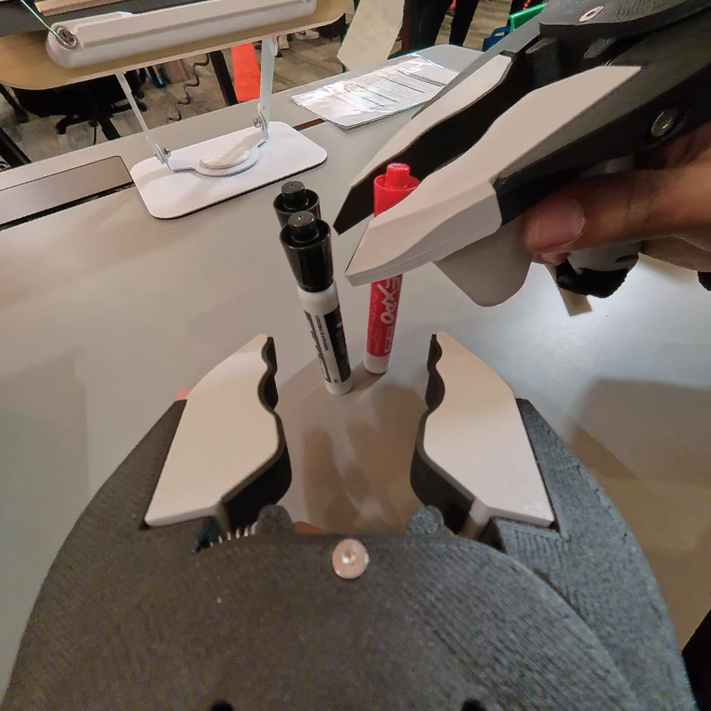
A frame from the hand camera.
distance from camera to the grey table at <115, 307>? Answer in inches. Around 10.1 in
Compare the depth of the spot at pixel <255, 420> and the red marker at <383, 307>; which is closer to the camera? The spot at pixel <255, 420>
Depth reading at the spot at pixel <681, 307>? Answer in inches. Around 8.6 in
